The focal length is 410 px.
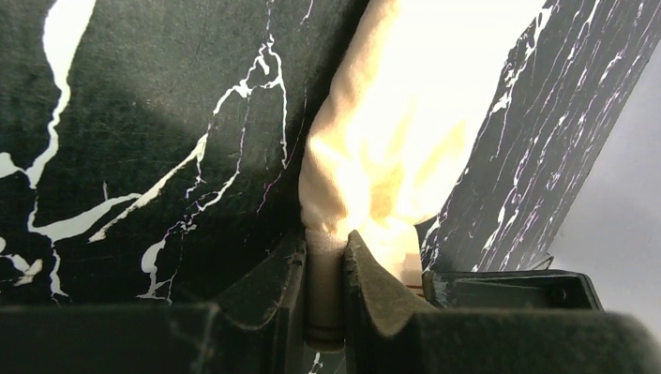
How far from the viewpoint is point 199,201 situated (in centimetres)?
11.2

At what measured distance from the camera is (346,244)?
0.130 m

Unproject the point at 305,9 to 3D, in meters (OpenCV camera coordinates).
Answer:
(-0.007, -0.048, 0.110)

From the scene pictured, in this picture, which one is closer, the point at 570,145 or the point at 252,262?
the point at 252,262

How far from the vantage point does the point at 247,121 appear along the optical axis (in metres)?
0.112

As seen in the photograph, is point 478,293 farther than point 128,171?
Yes

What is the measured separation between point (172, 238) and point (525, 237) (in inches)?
18.37

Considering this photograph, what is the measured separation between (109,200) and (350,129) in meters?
0.069

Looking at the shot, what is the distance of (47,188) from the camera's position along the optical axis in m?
0.082

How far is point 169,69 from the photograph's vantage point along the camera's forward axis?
0.295ft

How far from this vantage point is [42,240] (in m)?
0.086

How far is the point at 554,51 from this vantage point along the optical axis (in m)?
0.271

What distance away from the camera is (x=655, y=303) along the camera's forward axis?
0.623 meters

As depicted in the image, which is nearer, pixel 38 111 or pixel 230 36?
pixel 38 111

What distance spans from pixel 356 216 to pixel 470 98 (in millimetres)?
72

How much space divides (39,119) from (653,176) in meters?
0.773

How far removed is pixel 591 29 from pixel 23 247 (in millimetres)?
373

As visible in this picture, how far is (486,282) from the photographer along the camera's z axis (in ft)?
0.572

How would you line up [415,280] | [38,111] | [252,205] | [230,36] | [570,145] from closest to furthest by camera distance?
[38,111] < [230,36] < [252,205] < [415,280] < [570,145]

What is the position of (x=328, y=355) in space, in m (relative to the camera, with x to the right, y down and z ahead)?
(-0.001, 0.091, 0.218)

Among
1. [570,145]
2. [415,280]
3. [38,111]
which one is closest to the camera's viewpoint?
[38,111]

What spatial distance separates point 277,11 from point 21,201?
72mm

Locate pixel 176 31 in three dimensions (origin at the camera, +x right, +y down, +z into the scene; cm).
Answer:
(-3.3, -3.4, 8.7)
